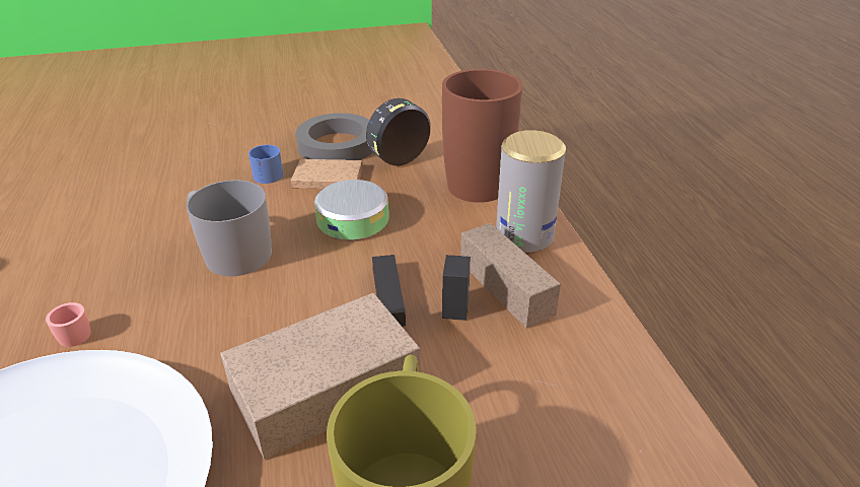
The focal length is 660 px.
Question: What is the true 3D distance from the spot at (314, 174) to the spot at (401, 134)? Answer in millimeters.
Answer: 123

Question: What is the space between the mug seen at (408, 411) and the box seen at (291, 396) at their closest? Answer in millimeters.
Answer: 13

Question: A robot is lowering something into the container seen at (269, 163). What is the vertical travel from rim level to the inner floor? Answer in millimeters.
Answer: 28

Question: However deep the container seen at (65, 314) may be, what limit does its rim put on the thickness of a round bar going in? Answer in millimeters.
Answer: 27

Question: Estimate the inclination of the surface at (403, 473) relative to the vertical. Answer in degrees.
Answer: 90

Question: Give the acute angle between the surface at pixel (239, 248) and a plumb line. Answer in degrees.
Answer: 3

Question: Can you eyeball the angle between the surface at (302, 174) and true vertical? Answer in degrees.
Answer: 90

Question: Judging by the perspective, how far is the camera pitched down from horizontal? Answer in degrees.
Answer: 37

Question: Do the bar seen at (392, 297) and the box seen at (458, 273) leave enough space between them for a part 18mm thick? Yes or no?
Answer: Yes

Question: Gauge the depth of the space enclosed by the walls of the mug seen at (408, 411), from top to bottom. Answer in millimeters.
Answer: 85

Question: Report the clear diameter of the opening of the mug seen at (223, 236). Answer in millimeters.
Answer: 77

